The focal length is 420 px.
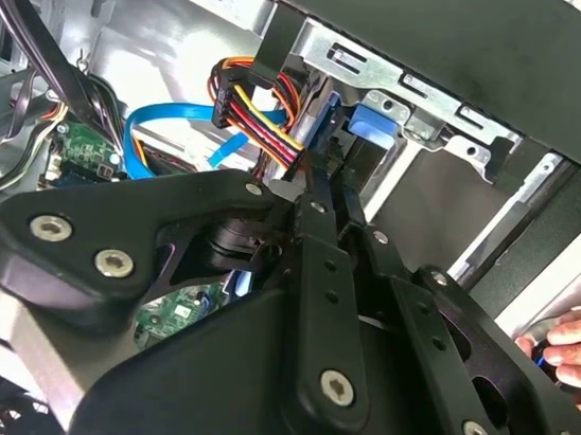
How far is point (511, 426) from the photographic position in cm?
9.2

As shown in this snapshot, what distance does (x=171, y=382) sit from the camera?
0.06 m

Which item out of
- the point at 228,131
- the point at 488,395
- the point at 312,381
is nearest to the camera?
the point at 312,381

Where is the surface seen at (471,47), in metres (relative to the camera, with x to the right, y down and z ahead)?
(0.053, -0.050, 0.121)

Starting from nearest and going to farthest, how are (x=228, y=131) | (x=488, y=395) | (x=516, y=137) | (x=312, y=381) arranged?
(x=312, y=381) → (x=488, y=395) → (x=516, y=137) → (x=228, y=131)

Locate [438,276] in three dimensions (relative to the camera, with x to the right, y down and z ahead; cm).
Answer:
(4.4, 1.7, 12.4)

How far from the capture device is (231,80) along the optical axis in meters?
0.16

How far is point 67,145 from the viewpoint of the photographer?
1.032ft

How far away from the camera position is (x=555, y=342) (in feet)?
1.21

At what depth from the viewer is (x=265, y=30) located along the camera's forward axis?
127mm

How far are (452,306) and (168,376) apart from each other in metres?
0.08

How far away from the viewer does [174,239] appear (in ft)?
0.31

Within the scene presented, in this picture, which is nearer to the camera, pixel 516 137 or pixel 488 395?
pixel 488 395

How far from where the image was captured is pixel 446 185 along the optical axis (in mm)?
238

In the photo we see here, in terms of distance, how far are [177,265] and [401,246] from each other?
7.54 inches

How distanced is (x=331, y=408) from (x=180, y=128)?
28.9cm

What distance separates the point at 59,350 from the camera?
0.07 meters

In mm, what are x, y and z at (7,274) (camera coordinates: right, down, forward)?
(-45, 9, 68)

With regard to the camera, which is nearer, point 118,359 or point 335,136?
point 118,359

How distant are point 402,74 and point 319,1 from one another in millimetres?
34

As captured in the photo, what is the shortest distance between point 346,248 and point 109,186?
0.246 ft

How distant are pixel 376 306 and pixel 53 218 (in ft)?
0.25

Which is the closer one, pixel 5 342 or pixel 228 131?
pixel 5 342
